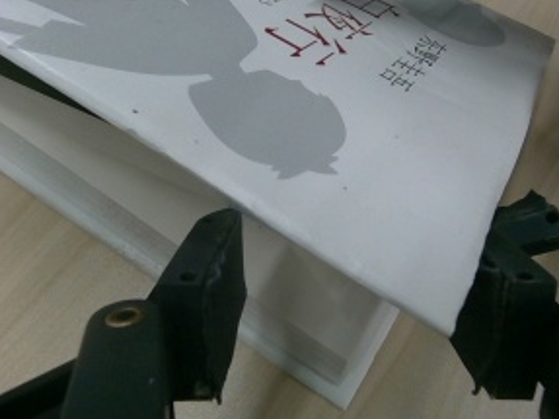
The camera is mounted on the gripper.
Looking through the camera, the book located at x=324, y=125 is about 78 mm away.
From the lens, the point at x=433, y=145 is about 79 mm away.
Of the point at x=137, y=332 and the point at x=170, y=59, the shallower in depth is the point at x=137, y=332.
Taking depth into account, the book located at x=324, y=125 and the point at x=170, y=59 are 33 mm apart.
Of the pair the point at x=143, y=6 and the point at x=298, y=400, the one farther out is the point at x=298, y=400.
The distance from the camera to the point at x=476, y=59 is 106 mm.
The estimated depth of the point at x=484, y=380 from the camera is 69 mm.
